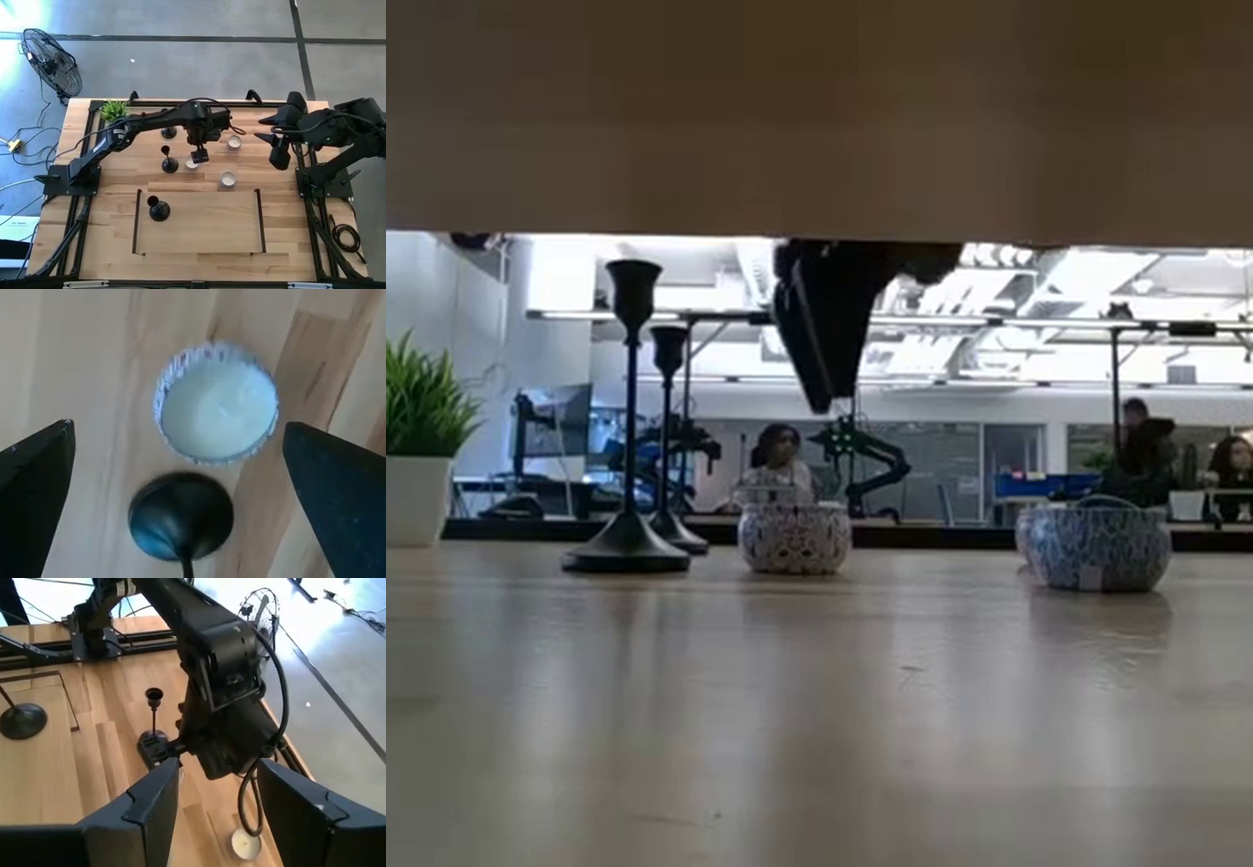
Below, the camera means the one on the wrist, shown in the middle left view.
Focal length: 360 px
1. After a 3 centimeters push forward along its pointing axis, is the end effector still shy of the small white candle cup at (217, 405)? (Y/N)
Y.
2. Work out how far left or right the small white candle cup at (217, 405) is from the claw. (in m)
0.022 to the right
